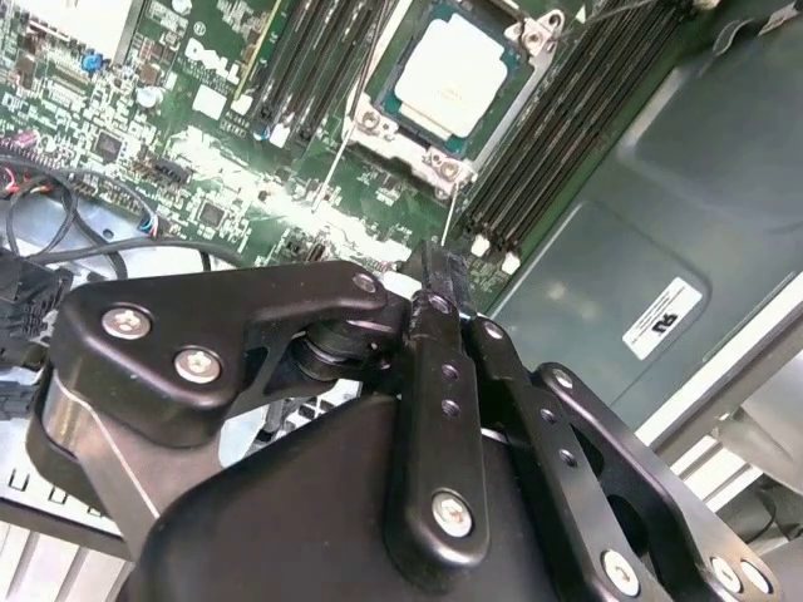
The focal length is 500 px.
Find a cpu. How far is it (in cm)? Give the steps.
Pixel: (452, 72)
Edges: (412, 53), (490, 101)
Size in the image = √((490 - 412)² + (101 - 53)²) = 92 px
True size ≈ 4.4 cm
Distance from the camera = focal length · true size / size in the image = 500 · 4.4 / 92 = 23.9 cm
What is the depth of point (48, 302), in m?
0.220
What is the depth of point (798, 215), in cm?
14.7
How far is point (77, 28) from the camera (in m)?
0.218
